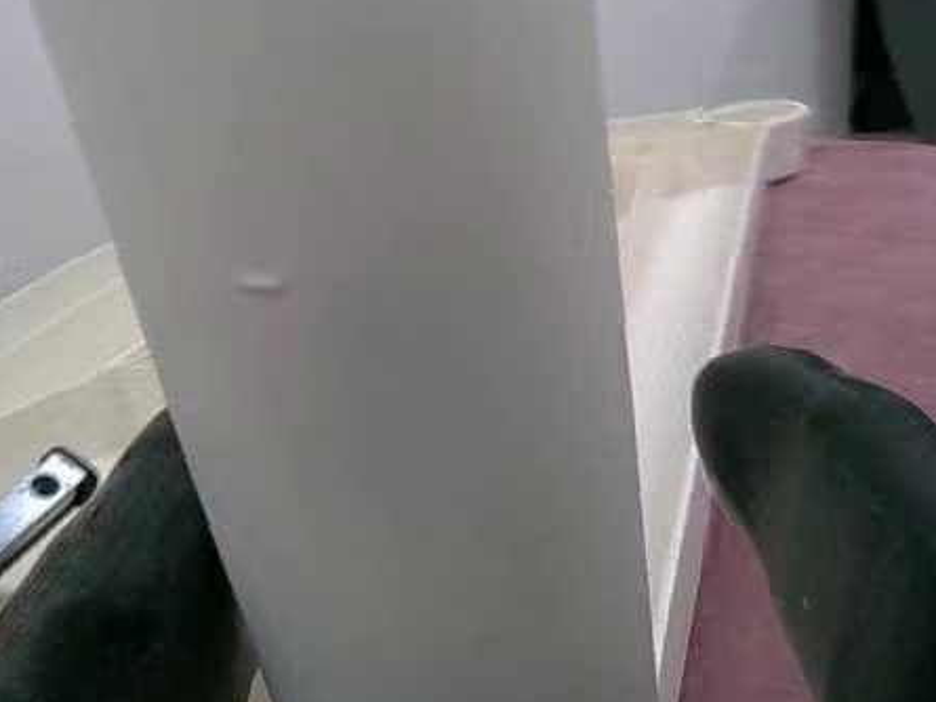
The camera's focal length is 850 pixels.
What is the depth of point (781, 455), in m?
0.081
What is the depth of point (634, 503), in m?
0.072
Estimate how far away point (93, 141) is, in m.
0.064
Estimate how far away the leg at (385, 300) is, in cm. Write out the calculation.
True span ≈ 3.6 cm
Endpoints: (142, 323), (618, 279)
Span in the image = √((618 − 142)² + (323 − 279)²) = 478 px
Depth = focal length × true span / span in the image = 850 × 3.6 / 478 = 6.4 cm
